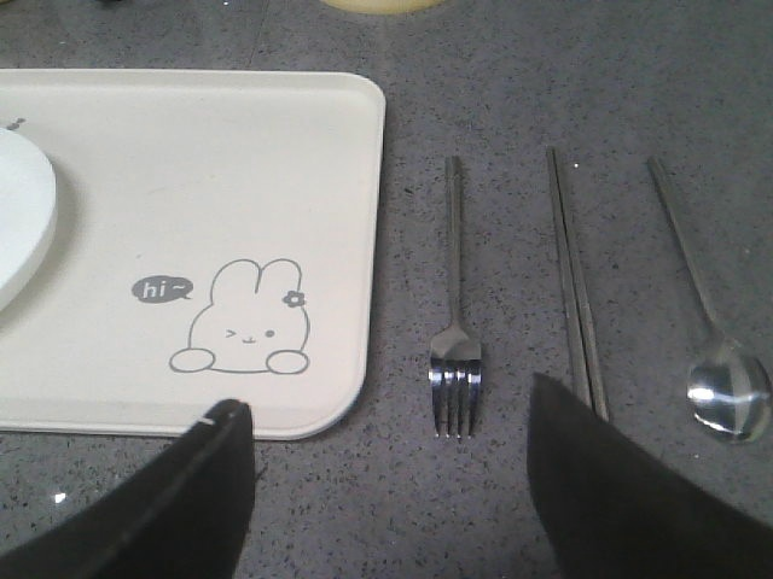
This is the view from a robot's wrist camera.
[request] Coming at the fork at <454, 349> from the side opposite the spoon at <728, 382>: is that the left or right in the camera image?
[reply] Left.
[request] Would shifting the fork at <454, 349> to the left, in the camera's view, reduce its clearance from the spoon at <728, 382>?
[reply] No.
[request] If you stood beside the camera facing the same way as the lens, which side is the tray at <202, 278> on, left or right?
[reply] Left.
